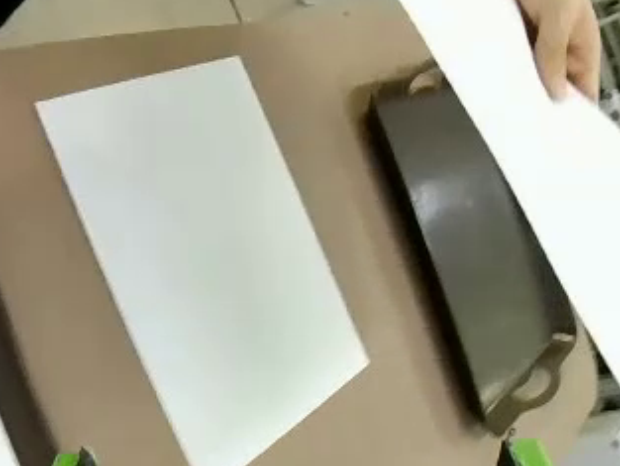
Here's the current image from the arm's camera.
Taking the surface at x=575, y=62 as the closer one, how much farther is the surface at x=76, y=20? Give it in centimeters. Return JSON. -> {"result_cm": 115.1}
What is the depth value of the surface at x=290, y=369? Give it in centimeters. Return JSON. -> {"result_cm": 56.4}
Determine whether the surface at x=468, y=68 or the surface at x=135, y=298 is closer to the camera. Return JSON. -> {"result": "surface at x=468, y=68"}
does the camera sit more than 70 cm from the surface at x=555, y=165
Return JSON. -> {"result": false}
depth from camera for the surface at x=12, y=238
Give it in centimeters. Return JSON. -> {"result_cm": 41.9}
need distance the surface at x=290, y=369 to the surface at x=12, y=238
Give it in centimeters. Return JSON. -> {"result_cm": 24.7}
